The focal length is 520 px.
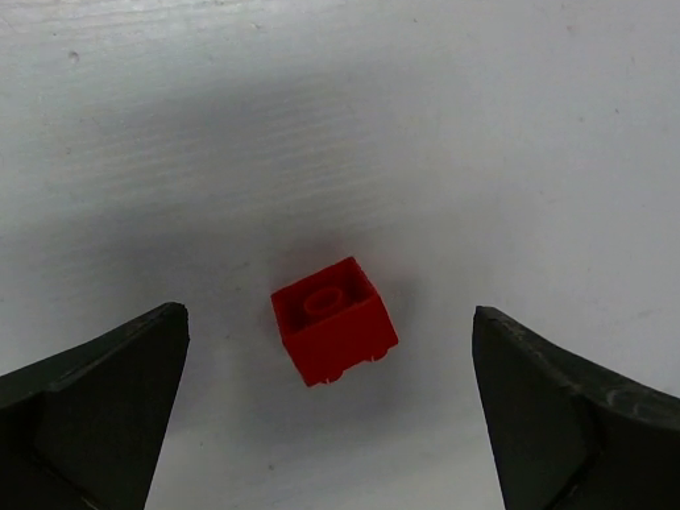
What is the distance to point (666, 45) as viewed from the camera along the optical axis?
7.09 inches

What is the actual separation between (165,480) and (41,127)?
13.3 cm

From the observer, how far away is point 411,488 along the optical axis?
23.0cm

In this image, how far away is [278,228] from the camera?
17.0 cm

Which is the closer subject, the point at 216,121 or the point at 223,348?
the point at 216,121

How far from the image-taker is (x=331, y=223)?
174 millimetres

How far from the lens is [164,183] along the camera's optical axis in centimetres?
15.6

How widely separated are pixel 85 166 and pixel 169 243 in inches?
1.28

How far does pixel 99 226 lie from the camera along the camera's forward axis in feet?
0.513

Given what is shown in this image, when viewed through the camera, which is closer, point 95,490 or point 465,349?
point 95,490

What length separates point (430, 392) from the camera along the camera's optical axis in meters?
0.212

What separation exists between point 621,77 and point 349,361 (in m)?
0.137

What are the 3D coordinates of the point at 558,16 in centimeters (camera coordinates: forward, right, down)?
(16.7, 7.1, -7.8)

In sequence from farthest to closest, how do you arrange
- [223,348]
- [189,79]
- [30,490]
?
[223,348] → [189,79] → [30,490]

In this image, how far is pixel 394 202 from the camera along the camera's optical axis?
177 mm

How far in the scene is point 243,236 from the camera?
0.168 m

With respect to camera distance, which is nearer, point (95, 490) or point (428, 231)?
point (95, 490)

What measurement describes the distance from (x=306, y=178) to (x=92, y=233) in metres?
0.067

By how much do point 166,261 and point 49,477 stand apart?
0.089 metres

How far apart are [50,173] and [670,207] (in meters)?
0.225

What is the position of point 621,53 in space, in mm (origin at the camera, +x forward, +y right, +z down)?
(177, 97, -70)

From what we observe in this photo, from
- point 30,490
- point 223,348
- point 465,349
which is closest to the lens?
point 30,490

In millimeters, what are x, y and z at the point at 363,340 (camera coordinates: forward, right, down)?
(157, 7, 26)
